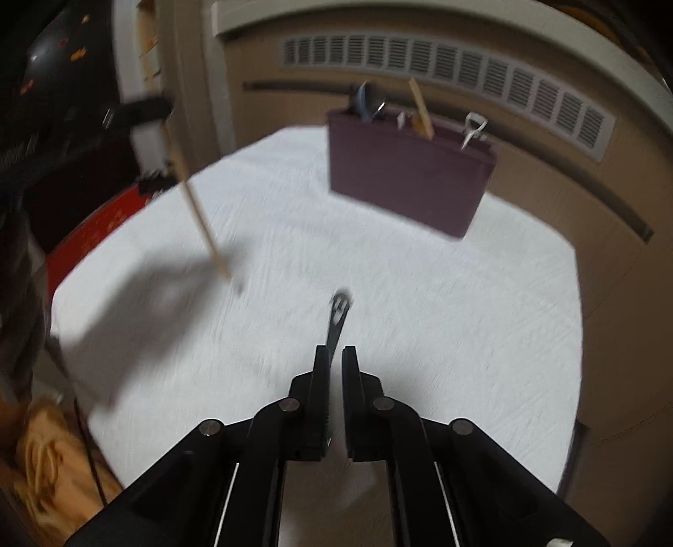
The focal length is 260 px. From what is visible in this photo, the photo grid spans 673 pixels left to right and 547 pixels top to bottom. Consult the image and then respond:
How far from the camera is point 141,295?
0.208 metres

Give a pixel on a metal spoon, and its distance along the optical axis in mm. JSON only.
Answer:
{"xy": [339, 312], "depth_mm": 205}

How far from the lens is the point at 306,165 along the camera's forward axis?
0.363m

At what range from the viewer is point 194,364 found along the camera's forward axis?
0.170 m

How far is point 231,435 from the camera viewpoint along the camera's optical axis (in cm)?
6.6

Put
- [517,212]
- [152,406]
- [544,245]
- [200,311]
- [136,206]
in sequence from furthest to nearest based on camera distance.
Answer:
[136,206] > [517,212] > [544,245] > [200,311] > [152,406]

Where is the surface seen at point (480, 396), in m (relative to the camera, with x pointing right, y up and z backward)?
(0.109, -0.083, -0.159)

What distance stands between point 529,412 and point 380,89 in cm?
36.1

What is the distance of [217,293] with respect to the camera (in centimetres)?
21.3

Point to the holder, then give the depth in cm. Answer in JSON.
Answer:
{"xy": [408, 181], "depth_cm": 24.5}

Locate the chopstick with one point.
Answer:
(202, 223)

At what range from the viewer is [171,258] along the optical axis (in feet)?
0.786

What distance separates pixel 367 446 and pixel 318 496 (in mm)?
98

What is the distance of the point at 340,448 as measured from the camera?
0.140m

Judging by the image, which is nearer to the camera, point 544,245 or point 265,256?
point 265,256

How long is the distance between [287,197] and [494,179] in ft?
1.008

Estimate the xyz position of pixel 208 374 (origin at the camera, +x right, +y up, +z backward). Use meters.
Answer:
(-0.093, -0.065, -0.167)

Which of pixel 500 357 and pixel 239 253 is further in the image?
pixel 239 253

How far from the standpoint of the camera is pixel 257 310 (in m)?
0.204

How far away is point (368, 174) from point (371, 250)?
88 mm
